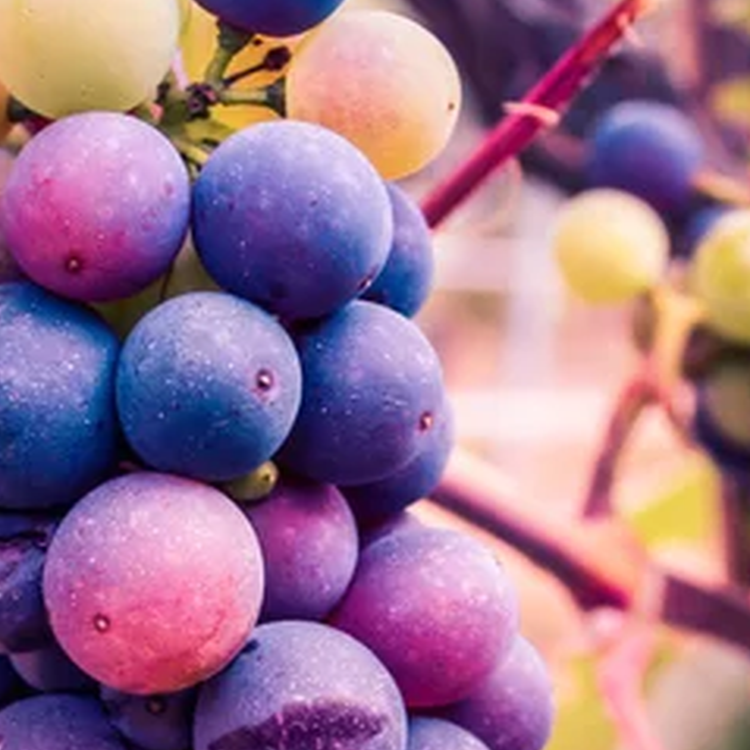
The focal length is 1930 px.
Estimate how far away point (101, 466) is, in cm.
13.9
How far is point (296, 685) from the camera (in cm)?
13.6
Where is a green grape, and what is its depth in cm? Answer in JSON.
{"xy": [80, 17], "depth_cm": 14.0}
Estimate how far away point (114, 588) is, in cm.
13.1
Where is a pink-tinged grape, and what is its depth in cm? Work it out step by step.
Pixel: (152, 582)
Opposite edges: (86, 669), (221, 494)
Size in pixels = √((221 − 86)² + (669 − 494)²) = 221 px
Real size ≈ 1.5 cm
Distance from the camera = focal length × real size ÷ size in pixels = 1930 × 1.5 ÷ 221 = 13.1 cm
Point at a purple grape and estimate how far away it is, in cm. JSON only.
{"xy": [17, 396], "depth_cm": 13.3}
